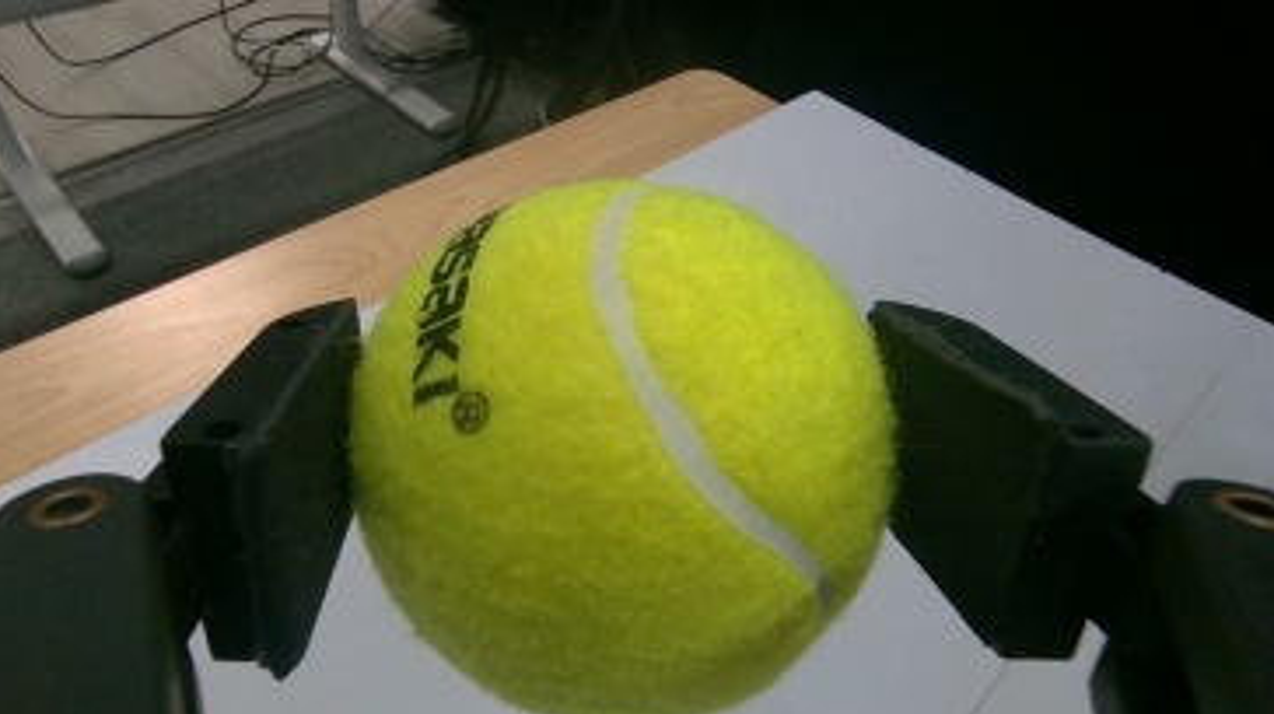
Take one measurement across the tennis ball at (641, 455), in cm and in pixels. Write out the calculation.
Actual span ~ 5.6 cm
Edge pixels: (355, 455), (890, 455)
Span in the image = 890 - 355 = 535 px
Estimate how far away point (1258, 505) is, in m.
0.07
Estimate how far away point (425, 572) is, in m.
0.07
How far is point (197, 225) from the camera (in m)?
1.52
